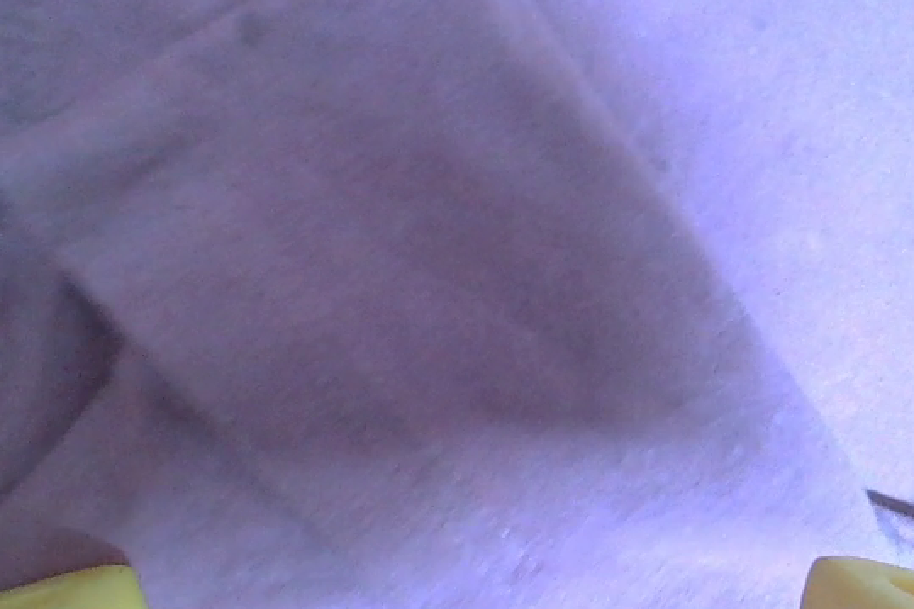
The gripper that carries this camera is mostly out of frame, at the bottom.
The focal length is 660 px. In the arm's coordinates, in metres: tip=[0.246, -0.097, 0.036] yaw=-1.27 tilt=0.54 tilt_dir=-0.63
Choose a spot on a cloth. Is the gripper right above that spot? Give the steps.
Cloth: pixel (457, 469)
Where the gripper would land: (420, 540)
Error right in the image ≈ 0.008 m
Error up in the image ≈ 0.011 m
Image right, in the arm's axes = (cos(yaw), sin(yaw)) = (cos(-1.27), sin(-1.27)) = (0.296, -0.955)
Image up, in the arm's axes = (-sin(yaw), cos(yaw)) = (0.955, 0.296)
Move = error right × image right + error up × image up = 0.008 × (0.296, -0.955) + 0.011 × (0.955, 0.296) = (0.013, -0.004) m
Goal = tip + move = (0.246, -0.097) + (0.013, -0.004) = (0.259, -0.101) m
Distance to move = √(0.013² + (-0.004)²) = 0.014 m
Lined up (within 0.02 m)? 0.014 < 0.02, so yes
